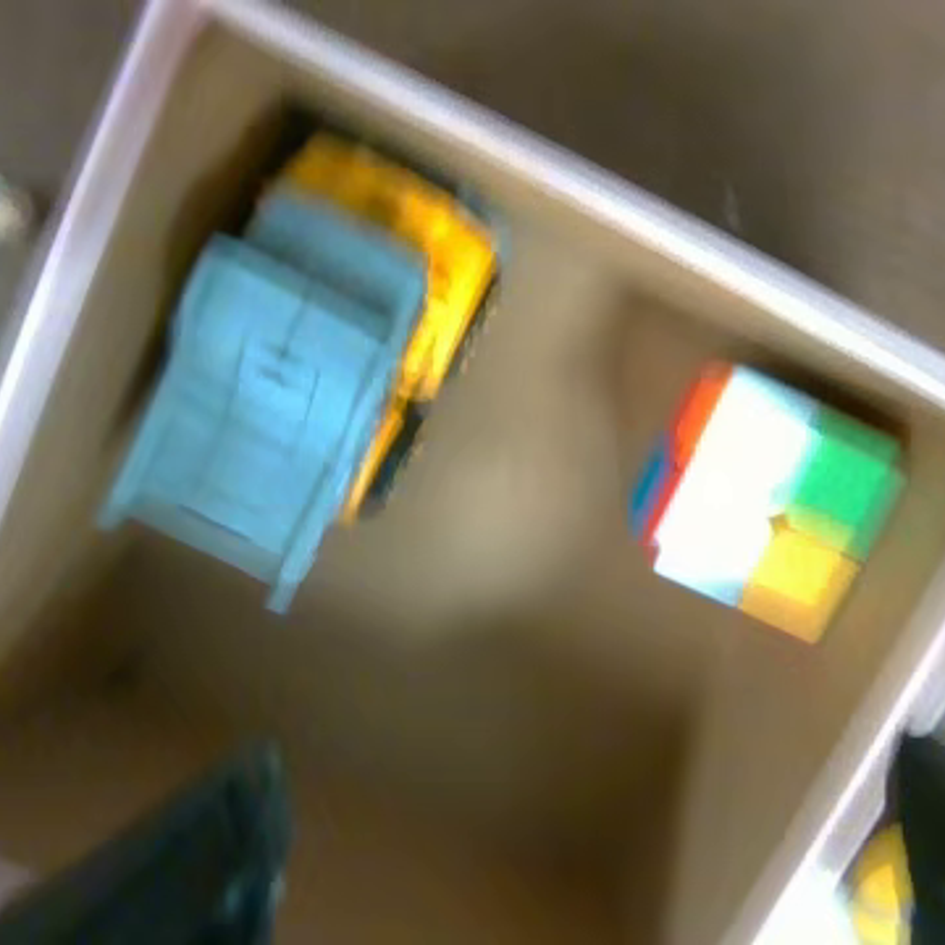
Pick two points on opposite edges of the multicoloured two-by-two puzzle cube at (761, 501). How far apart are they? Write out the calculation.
True span ≈ 5.2 cm
Opposite edges: (714, 598), (811, 400)
Span in the image = √((811 − 714)² + (598 − 400)²) = 220 px
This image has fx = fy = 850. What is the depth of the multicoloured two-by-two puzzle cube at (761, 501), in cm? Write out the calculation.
Depth = focal length × true span ÷ span in the image = 850 × 5.2 ÷ 220 = 20.1 cm
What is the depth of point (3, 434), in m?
0.15
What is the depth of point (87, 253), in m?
0.14
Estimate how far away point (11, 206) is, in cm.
22.5
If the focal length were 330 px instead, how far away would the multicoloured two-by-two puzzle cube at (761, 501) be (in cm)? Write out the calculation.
Depth = focal length × true span ÷ span in the image = 330 × 5.2 ÷ 220 = 7.8 cm
